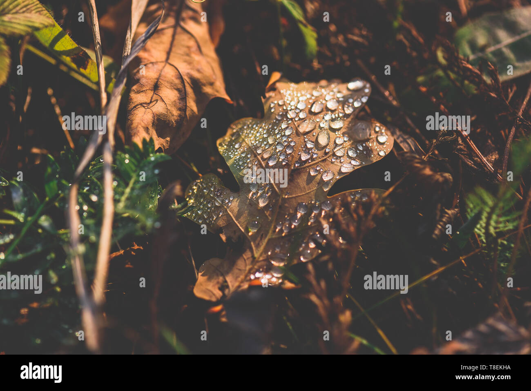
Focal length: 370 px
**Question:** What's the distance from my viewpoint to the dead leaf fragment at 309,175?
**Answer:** 108 mm.

